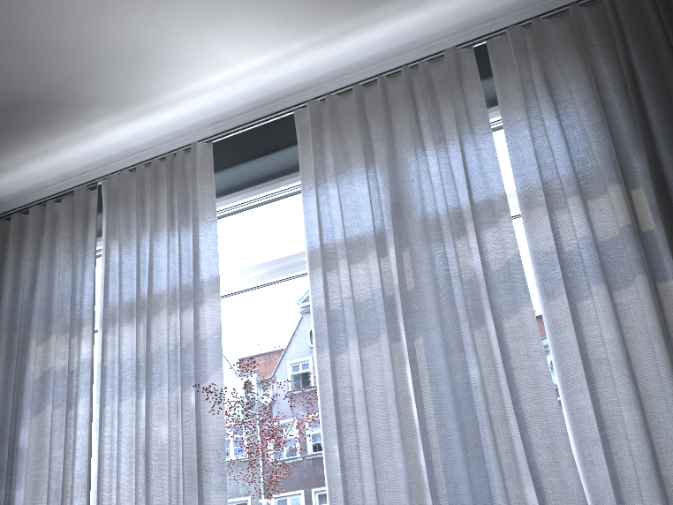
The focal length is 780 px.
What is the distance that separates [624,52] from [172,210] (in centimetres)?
203

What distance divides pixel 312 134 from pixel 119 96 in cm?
100

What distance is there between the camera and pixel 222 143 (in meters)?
3.94

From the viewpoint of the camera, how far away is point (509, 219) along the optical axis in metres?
2.97

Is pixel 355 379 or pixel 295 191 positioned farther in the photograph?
pixel 295 191

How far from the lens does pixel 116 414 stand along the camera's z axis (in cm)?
340

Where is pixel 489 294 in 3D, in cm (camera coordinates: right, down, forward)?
(55, 15, 283)

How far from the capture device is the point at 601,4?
10.2ft

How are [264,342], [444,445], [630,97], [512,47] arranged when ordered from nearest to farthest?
[444,445]
[630,97]
[512,47]
[264,342]

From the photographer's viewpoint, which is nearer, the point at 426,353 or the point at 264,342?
the point at 426,353

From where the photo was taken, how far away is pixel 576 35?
310 centimetres

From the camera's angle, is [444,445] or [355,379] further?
[355,379]

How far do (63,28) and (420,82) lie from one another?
153cm

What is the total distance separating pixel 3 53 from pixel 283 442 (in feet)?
6.77

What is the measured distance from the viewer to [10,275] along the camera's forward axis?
13.1 feet

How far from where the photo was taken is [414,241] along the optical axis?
3090 millimetres

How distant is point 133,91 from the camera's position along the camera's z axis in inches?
145

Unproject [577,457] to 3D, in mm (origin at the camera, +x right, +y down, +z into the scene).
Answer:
(776, 664, 2578)

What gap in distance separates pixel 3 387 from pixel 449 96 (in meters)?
2.51

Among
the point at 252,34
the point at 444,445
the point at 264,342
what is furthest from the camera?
the point at 264,342

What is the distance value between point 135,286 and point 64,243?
571 millimetres

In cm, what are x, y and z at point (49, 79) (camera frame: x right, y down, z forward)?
(-132, -79, 353)

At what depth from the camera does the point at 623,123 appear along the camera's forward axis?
115 inches
